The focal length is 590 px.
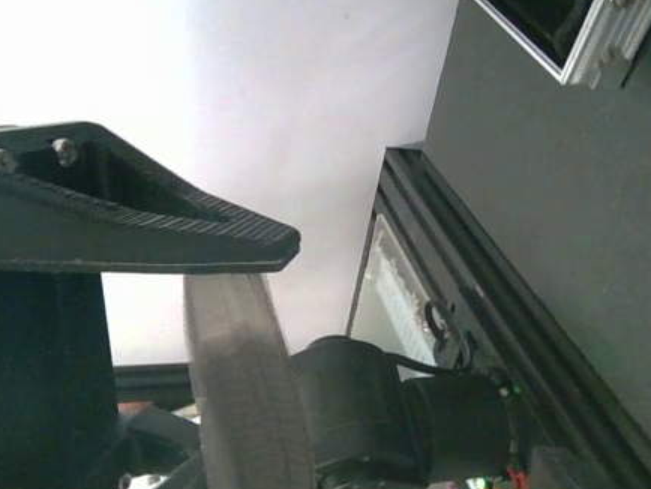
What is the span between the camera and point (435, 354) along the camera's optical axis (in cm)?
45.1

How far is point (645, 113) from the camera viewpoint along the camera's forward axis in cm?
26.0

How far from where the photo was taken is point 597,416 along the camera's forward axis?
0.930ft

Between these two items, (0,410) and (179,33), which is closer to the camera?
(0,410)

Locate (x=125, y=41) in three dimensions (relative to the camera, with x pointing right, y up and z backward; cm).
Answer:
(-15.8, 16.1, -48.6)

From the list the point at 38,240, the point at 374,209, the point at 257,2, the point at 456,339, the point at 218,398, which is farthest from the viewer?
the point at 374,209

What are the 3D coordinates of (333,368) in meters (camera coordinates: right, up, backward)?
(0.005, -0.066, -0.312)

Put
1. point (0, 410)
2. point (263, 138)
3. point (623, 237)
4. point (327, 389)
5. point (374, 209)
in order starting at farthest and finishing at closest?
point (374, 209) → point (263, 138) → point (327, 389) → point (623, 237) → point (0, 410)

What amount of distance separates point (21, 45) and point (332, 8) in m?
0.245

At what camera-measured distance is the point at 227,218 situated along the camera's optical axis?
13.3cm

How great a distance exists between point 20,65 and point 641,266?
46.6 cm

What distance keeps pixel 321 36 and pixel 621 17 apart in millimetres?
308

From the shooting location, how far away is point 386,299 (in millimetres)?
589

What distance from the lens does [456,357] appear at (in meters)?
0.411

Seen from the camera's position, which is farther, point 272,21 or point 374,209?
point 374,209

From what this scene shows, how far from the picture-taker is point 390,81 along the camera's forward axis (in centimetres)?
55.0

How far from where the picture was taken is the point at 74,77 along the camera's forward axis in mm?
493

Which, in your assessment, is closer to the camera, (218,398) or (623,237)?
(218,398)

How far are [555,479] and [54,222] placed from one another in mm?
101

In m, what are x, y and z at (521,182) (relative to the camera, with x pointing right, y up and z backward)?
(0.122, 0.039, -0.360)

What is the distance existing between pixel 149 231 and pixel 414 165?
1.419 feet

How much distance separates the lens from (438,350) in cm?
44.3

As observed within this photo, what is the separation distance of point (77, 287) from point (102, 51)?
1.233 ft
